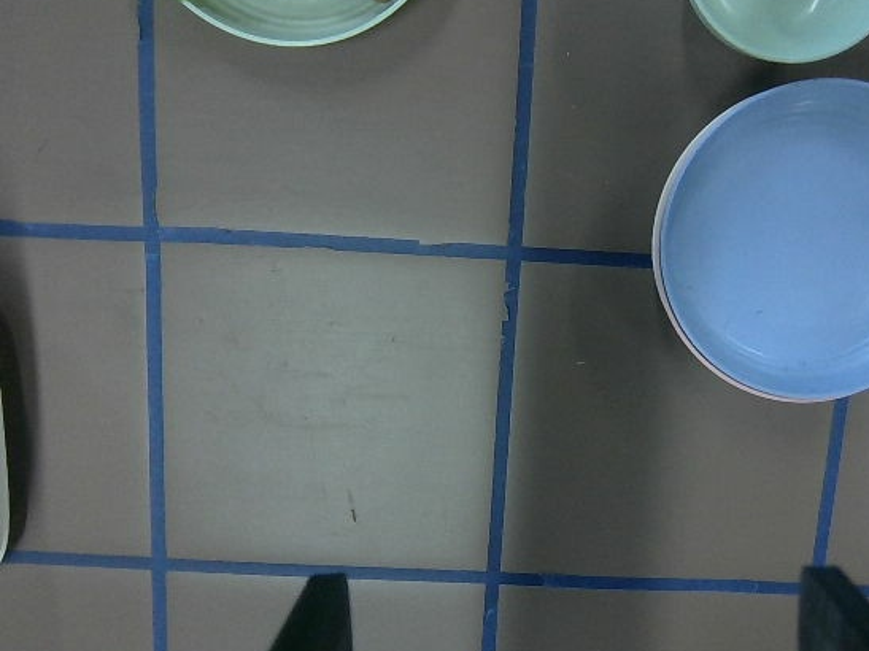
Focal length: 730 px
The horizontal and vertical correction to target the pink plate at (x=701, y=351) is 112 millimeters right and 3 millimeters up.
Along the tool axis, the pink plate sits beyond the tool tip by 325 millimeters.
